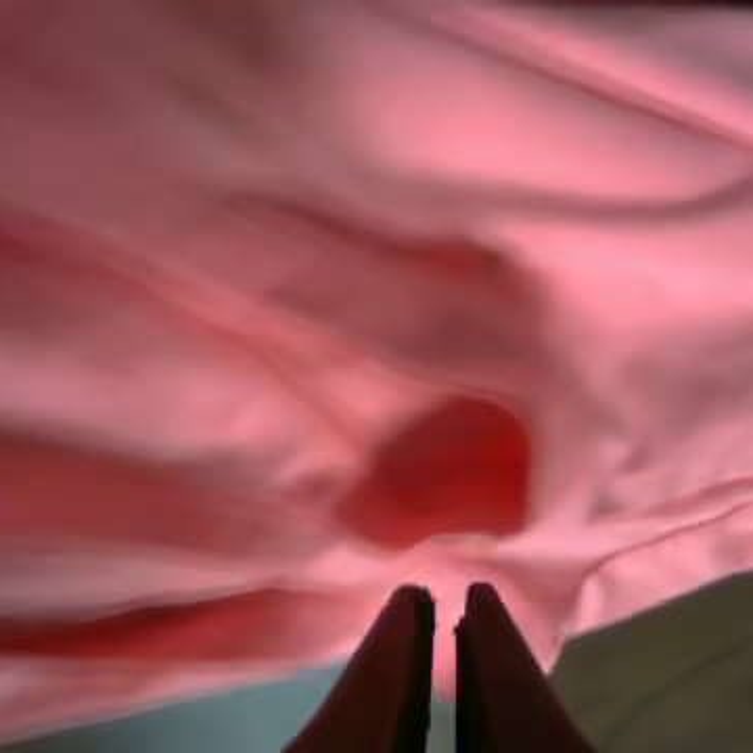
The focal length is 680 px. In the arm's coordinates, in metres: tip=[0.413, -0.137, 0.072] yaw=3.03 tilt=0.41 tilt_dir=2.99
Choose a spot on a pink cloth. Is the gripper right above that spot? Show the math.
Pink cloth: at (302, 304)
Going straight down, the gripper lands at: (300, 384)
Offset right in the picture ~ 0.003 m
Offset up in the picture ~ 0.018 m
Picture right, in the arm's axes = (cos(yaw), sin(yaw)) = (cos(3.03), sin(3.03)) = (-0.994, 0.111)
Picture up, in the arm's axes = (-sin(yaw), cos(yaw)) = (-0.111, -0.994)
Move = offset right * picture right + offset up * picture up = 0.003 * (-0.994, 0.111) + 0.018 * (-0.111, -0.994) = (-0.005, -0.018) m
Goal = tip + move = (0.413, -0.137) + (-0.005, -0.018) = (0.408, -0.155) m
Length of the move = sqrt((-0.005)**2 + (-0.018)**2) = 0.019 m
Lined up (within 0.02 m)? 0.019 < 0.02, so yes
